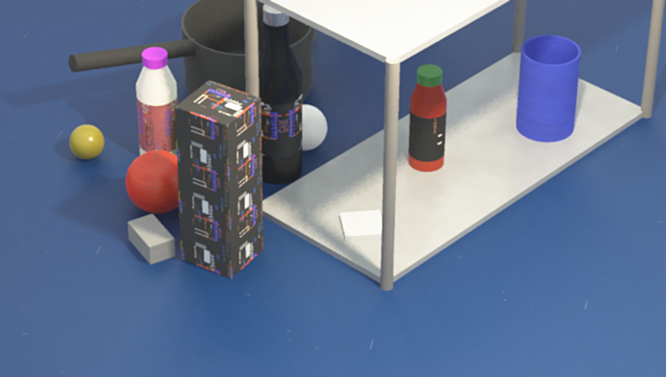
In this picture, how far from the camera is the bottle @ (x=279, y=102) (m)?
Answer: 2.42
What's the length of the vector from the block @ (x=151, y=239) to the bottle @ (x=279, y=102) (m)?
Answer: 0.23
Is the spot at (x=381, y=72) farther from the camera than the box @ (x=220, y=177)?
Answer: Yes.
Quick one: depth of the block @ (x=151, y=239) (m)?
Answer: 2.35
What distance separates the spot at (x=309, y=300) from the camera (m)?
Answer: 2.30
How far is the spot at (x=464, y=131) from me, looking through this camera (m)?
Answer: 2.57
